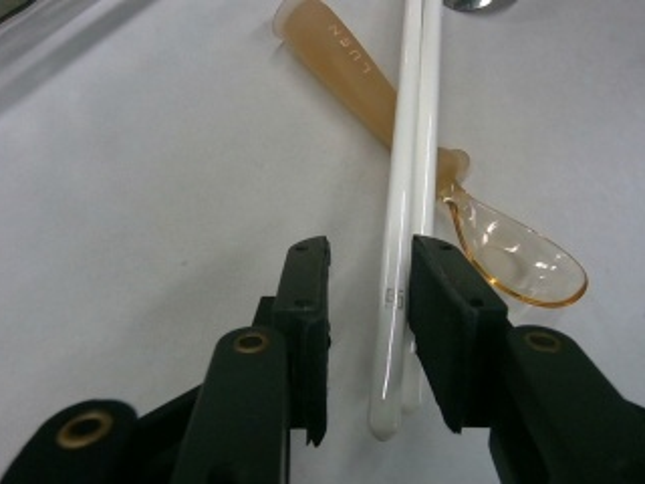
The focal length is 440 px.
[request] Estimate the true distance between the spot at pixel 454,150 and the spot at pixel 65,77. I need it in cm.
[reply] Approx. 13.0 centimeters.
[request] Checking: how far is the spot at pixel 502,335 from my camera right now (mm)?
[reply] Approx. 71 millimeters.
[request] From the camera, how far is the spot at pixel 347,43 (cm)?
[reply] Approx. 14.1 centimeters.
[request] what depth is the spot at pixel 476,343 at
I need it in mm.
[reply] Approx. 71 millimeters.
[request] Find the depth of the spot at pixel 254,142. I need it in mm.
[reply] Approx. 145 millimeters.
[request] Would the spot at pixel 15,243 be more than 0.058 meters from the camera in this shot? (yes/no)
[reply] Yes.
